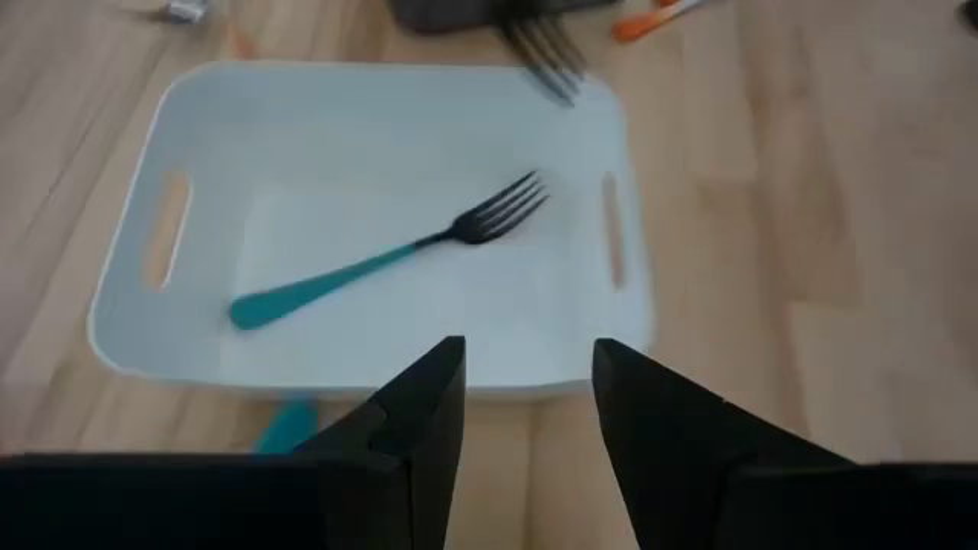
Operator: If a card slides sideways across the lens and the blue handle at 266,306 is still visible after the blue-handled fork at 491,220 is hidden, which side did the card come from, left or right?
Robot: right
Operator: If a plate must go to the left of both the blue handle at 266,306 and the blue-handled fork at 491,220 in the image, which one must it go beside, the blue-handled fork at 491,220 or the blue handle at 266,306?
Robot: the blue handle
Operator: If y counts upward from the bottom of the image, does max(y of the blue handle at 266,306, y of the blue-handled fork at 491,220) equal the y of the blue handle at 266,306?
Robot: no
